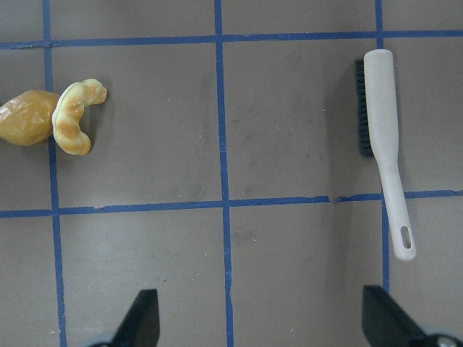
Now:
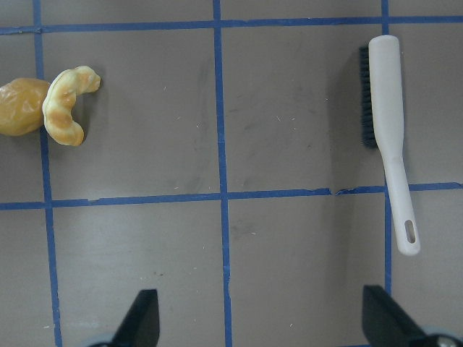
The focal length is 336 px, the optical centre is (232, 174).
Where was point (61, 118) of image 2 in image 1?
[69, 128]
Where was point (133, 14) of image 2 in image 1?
[139, 29]
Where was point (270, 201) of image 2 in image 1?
[270, 208]
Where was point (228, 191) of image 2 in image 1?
[230, 198]
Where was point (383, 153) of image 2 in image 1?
[379, 162]
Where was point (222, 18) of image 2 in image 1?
[223, 33]
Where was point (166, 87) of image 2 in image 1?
[170, 99]
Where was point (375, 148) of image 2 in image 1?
[372, 157]
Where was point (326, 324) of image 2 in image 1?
[326, 329]
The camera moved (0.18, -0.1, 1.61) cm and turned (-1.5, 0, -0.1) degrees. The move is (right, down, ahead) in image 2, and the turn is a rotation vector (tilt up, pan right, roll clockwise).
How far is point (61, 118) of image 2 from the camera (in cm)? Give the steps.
Same point in image 1: (69, 128)
Lens distortion: small
Corrected for the turn = (69, 128) rotated by (1.5, 0, 0.1) degrees = (68, 119)
Shift in x = 68 − 61 = 7 px, too small to triangulate
Estimated depth ≈ 41.1 cm
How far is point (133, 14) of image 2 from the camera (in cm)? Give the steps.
Same point in image 1: (139, 29)
Lens distortion: small
Corrected for the turn = (139, 29) rotated by (1.5, 0, 0.1) degrees = (138, 18)
Shift in x = 138 − 133 = 5 px, too small to triangulate
Estimated depth ≈ 45.3 cm
